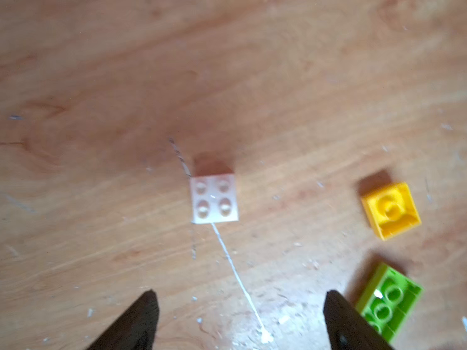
Q1. Cutting the print down the middle and keeping only the left piece, would you still have most of the green brick seen at <391, 294>?
a. yes
b. no
A1. b

Q2. If a hook dragged the green brick seen at <391, 294> horizontally until it reached the nearer side edge of the picture, would it move right or left?
a. left
b. right
A2. b

Q3. If a curtain were drawn across the photo starting from the right edge, would the small yellow lego brick seen at <390, 206> be hidden before the centre is?
a. no
b. yes
A3. b

Q4. Is the right half of the image free of the small yellow lego brick seen at <390, 206>?
a. no
b. yes
A4. a

Q5. Ranking the objects by how close they appear to the image's bottom edge, closest first, does the green brick seen at <391, 294> rank above the small yellow lego brick seen at <390, 206>?
a. yes
b. no
A5. a

